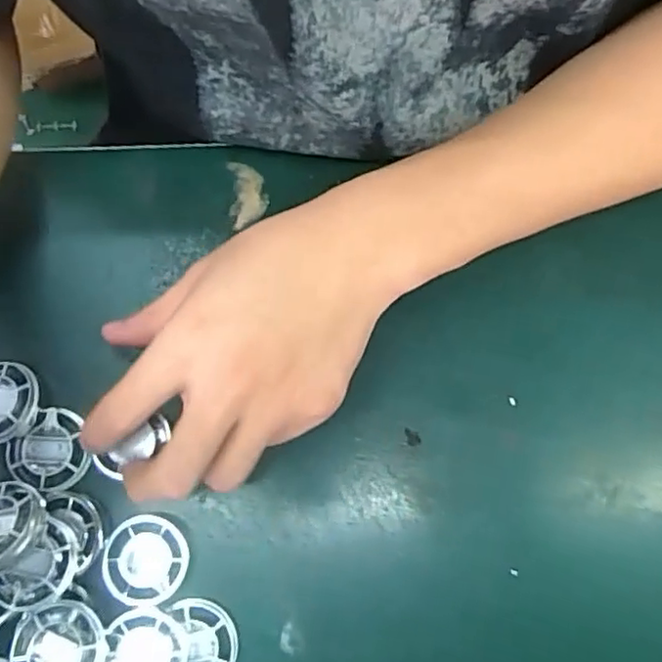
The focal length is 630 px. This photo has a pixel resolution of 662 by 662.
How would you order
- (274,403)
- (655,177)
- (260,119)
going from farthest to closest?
(260,119)
(655,177)
(274,403)

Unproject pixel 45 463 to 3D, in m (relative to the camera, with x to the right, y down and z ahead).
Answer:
(-0.135, 0.062, 0.298)

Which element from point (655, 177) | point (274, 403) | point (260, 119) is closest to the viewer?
point (274, 403)

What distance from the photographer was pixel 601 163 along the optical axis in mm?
282

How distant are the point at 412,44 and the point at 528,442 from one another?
0.196 m

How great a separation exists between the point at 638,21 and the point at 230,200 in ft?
0.670

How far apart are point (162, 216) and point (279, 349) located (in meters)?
0.121

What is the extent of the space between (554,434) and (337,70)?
20.0 cm

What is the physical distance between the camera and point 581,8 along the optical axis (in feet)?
0.875

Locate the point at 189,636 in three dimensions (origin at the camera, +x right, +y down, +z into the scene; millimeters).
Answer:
(-63, 135, 278)

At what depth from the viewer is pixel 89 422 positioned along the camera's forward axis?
0.884 ft

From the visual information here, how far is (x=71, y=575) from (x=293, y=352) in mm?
141

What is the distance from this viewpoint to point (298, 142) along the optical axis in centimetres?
32.2

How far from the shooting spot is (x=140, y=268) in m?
0.325

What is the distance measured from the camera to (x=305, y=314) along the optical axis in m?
0.257

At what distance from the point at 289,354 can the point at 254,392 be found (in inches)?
0.82

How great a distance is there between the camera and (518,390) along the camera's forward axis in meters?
0.324

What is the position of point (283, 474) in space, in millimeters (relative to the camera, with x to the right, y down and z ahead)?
(-23, 69, 305)

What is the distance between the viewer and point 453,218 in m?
0.273

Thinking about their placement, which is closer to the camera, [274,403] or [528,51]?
[274,403]

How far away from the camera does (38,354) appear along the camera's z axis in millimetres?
325

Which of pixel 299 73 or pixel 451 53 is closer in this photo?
pixel 299 73
